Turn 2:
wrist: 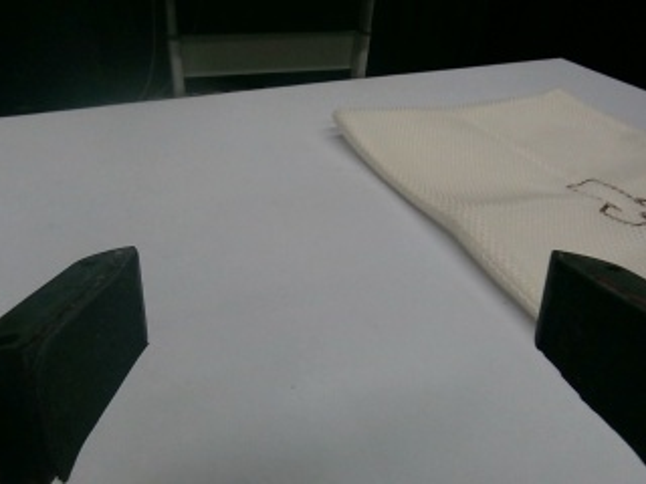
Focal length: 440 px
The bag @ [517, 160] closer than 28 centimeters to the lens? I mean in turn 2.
No.
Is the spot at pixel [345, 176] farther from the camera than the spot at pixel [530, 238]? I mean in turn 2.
Yes.
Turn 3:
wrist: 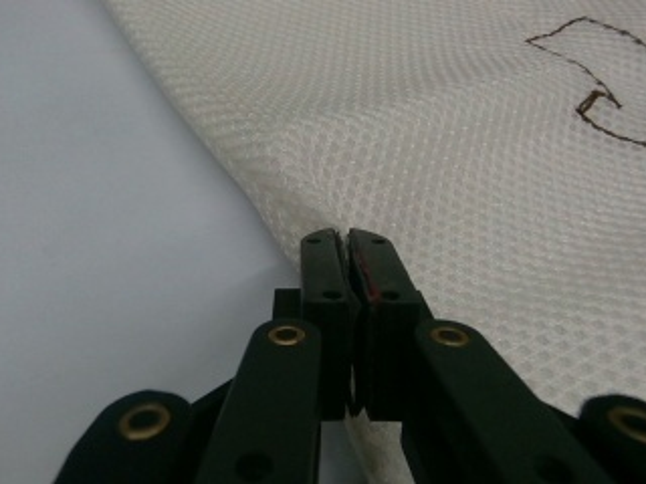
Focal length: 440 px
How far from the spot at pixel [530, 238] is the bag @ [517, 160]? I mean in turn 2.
Approx. 11.5 centimeters.
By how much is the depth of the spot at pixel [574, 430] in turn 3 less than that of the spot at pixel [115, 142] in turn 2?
28.8 centimeters.
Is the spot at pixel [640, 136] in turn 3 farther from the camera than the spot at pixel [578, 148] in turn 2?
No.
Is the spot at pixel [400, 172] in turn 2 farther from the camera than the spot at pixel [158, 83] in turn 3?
Yes.
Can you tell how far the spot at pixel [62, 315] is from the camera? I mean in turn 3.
Approx. 12.1 centimeters.
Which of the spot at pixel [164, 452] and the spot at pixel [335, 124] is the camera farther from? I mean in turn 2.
The spot at pixel [335, 124].
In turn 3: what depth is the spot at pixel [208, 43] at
Approx. 18.9 centimeters.
